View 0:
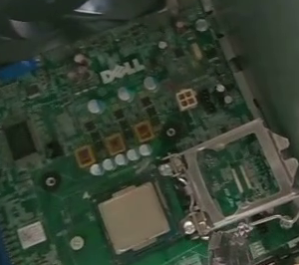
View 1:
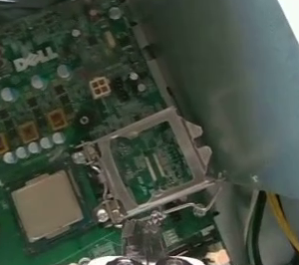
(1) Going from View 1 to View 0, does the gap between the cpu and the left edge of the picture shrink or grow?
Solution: grow
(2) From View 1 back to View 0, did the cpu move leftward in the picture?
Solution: no
